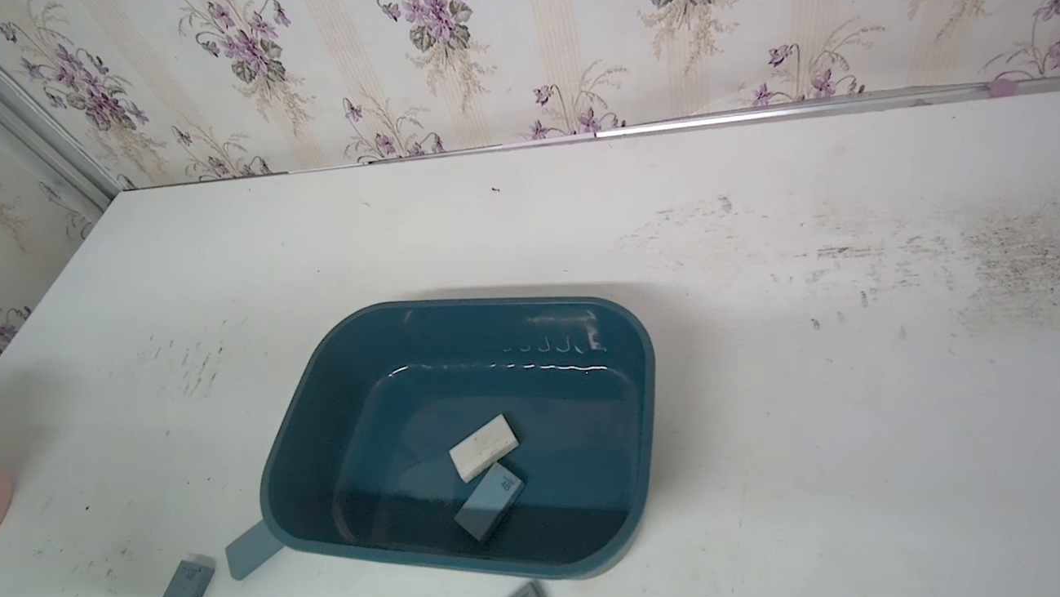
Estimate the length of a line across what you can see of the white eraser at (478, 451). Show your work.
True size ~ 4.5 cm
Endpoints: (456, 468), (510, 429)
Apparent size = sqrt((510 - 456)**2 + (468 - 429)**2) = 67 px
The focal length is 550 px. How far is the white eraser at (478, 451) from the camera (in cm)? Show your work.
Depth = focal length * true size / apparent size = 550 * 4.5 / 67 = 36.9 cm
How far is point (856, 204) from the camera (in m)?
0.44
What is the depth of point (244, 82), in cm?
60.4
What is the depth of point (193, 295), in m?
0.57
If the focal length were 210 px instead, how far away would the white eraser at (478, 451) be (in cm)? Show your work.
Depth = focal length * true size / apparent size = 210 * 4.5 / 67 = 14.1 cm
